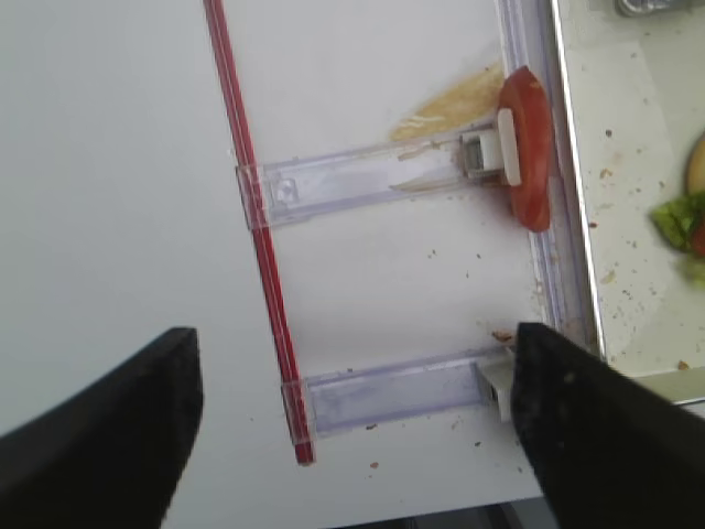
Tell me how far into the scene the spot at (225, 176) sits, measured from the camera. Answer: 32.5 cm.
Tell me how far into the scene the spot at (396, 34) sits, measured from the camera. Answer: 31.4 cm.
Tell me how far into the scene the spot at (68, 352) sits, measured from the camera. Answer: 34.0 cm.
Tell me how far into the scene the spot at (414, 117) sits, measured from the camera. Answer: 32.0 cm.
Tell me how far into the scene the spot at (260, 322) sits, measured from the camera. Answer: 33.5 cm.
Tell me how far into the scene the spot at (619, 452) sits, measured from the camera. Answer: 7.7 cm.
